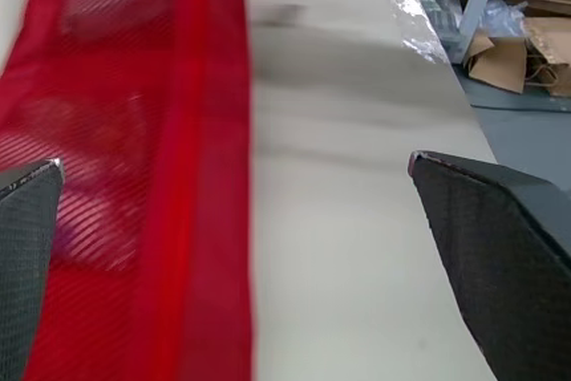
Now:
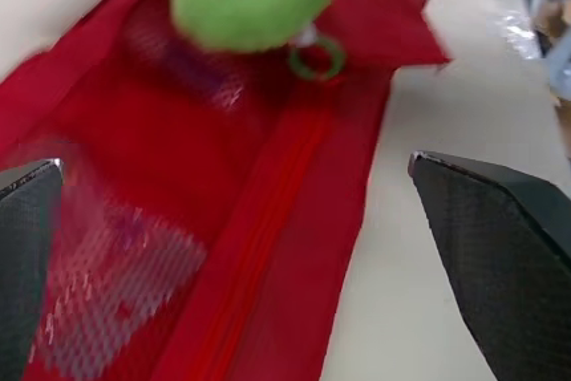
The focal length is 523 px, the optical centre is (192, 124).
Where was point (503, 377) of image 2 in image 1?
on the gripper
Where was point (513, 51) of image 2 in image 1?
[420, 53]
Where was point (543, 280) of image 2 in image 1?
on the gripper
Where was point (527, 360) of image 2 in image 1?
on the gripper
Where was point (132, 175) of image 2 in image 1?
[88, 314]
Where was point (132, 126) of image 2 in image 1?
[77, 260]
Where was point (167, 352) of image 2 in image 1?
out of view
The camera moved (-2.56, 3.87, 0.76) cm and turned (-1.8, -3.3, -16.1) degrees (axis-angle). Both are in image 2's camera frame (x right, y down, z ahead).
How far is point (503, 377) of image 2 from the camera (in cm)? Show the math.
Match in image 1: it moves with the camera, so can't triangulate
Depth ≈ 7.4 cm
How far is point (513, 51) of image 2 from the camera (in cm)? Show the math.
Match in image 1: (420, 53)
Lens distortion: small
Without the rotation = (420, 53) rotated by (1.8, 3.3, 16.1) degrees = (471, 107)
Shift in y = 107 - 51 = 56 px
Pixels from centre = 107 - 124 = -17 px
Depth = (focal length × move down - pixels from centre × move ahead) / shift = (523 × 3.87 - (-17) × 0.76) / 56 = (2024.01 - (-12.92)) / 56 = 2036.93 / 56 = 36.4 cm
